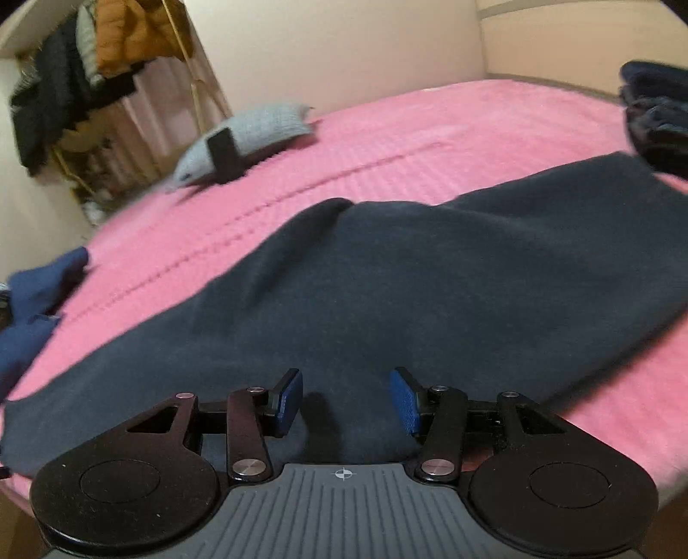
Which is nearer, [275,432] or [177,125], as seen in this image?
[275,432]

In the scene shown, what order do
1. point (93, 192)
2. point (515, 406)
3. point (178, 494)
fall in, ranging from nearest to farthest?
1. point (178, 494)
2. point (515, 406)
3. point (93, 192)

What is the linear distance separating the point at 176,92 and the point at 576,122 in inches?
89.33

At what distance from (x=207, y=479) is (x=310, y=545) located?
2.4 cm

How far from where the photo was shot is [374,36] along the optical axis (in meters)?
1.108

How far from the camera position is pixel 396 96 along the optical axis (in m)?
1.221

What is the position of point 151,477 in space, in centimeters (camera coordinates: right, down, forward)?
(-3.7, 3.6, 4.8)

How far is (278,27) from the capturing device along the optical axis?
1060 millimetres

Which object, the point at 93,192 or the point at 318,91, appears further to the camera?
the point at 93,192

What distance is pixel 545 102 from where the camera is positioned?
64.1cm

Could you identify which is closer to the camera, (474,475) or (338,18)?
(474,475)

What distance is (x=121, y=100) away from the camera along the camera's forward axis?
1.520 m

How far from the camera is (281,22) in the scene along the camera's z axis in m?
1.041

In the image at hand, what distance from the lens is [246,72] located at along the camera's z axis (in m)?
1.189

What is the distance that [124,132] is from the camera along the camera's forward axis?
67.78 inches

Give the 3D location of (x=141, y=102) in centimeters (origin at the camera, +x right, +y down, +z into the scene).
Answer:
(-139.8, -136.1, 166.4)

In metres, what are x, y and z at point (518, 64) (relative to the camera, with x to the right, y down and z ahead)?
(0.758, -0.969, 0.939)

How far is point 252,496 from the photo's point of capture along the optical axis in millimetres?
49

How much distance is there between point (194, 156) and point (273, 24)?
33.66 inches

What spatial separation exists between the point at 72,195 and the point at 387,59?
6.990 feet

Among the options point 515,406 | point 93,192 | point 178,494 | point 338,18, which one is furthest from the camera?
point 93,192

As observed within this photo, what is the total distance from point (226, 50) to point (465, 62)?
3.715ft

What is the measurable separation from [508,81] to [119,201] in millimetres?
2481
